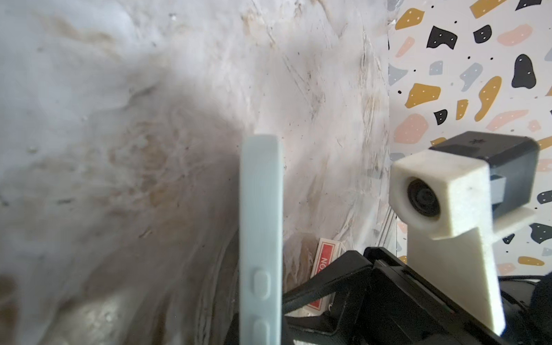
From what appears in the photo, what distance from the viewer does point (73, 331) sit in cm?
6.1

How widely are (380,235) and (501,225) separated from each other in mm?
337

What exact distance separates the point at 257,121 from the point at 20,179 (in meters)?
0.101

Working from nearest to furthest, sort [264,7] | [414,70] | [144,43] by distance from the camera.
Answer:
[144,43] → [264,7] → [414,70]

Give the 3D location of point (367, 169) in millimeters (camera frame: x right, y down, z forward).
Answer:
(125, -2, 340)

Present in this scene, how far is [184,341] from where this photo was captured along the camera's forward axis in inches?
3.67

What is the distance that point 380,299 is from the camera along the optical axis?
0.483 feet

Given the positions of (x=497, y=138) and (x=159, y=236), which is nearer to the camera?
(x=159, y=236)

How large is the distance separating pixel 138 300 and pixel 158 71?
7.8 cm

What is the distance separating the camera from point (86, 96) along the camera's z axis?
6.6 cm

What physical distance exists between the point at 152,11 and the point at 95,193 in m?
0.062

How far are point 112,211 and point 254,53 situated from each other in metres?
0.101

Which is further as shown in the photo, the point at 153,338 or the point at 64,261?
the point at 153,338

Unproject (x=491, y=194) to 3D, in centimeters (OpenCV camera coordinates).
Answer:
(8.3, 0.9, 9.8)

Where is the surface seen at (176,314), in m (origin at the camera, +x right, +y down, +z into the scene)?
(-0.042, 0.056, 0.090)

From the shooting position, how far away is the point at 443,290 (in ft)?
0.433

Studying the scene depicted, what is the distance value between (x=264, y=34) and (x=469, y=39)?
0.451 meters

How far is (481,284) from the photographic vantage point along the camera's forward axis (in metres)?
0.110

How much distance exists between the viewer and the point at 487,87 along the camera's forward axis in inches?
17.36

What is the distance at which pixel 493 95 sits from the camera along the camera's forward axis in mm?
441

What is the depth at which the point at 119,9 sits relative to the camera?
0.074m

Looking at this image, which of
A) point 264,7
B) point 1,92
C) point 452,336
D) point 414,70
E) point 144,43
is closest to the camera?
point 1,92

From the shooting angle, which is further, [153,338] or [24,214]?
[153,338]
